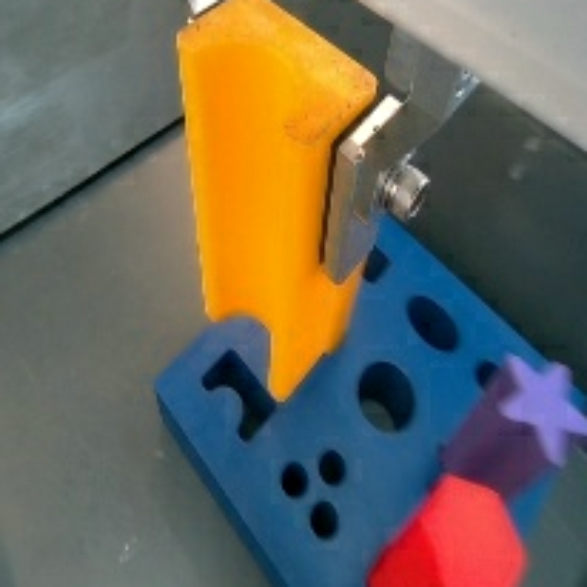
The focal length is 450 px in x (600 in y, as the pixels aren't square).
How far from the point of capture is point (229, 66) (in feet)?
0.409

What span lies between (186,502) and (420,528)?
19.2cm

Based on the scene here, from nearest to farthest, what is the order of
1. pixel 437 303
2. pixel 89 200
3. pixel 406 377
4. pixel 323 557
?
1. pixel 323 557
2. pixel 406 377
3. pixel 437 303
4. pixel 89 200

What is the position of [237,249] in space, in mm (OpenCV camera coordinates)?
(-21, -12, 164)

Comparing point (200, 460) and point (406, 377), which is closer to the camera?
point (200, 460)

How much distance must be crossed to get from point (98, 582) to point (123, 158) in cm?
31.8

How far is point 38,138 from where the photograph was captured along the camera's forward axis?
0.422 metres

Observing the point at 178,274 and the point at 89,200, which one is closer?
the point at 178,274

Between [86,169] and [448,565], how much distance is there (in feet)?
1.384

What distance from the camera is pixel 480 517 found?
19.6 centimetres

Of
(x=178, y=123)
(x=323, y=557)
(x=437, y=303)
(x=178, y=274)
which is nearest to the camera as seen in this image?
(x=323, y=557)

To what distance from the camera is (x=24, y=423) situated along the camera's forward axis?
34.1 centimetres

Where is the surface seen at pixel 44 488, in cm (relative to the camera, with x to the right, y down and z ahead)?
(-18.7, 11.0, 32.2)

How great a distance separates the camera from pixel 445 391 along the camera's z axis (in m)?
0.336

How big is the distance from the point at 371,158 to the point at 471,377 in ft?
0.890

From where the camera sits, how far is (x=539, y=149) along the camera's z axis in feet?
1.118

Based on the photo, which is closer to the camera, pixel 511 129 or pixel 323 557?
pixel 323 557

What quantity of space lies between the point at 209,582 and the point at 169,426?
3.47 inches

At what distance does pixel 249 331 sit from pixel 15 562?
0.204m

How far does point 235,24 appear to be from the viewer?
12.3 centimetres

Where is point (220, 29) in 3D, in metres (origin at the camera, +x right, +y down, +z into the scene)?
(-0.021, -0.056, 0.122)

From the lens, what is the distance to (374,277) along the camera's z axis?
0.413 metres

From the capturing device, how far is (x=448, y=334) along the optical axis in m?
0.373
